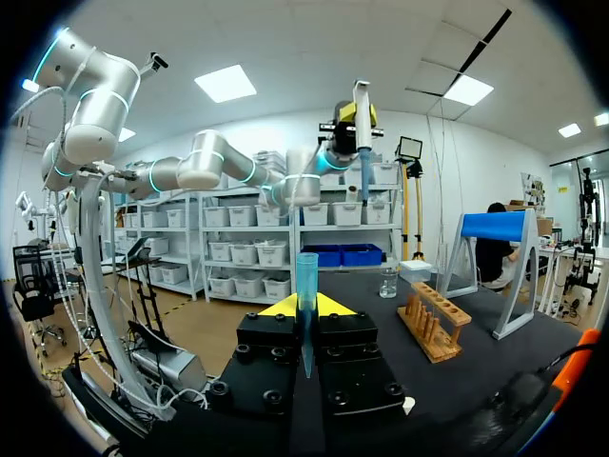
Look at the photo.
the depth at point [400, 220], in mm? 2176mm
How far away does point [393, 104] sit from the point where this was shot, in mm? 2314mm
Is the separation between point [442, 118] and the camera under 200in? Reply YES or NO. YES
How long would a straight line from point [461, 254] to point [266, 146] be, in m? 3.278m
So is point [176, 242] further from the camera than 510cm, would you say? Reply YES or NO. NO
